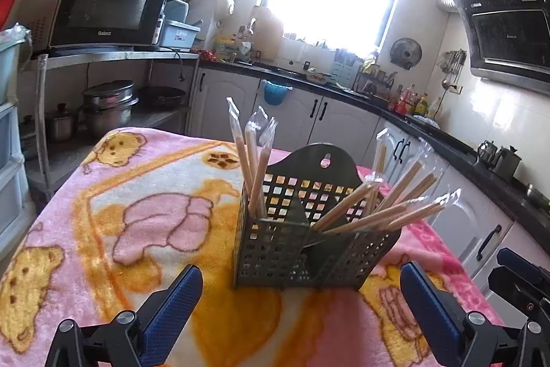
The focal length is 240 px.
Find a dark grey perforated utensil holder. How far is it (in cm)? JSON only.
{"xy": [279, 252], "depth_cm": 24.6}
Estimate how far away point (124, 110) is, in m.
0.729
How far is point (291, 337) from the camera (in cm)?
22.7
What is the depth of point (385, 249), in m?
0.279
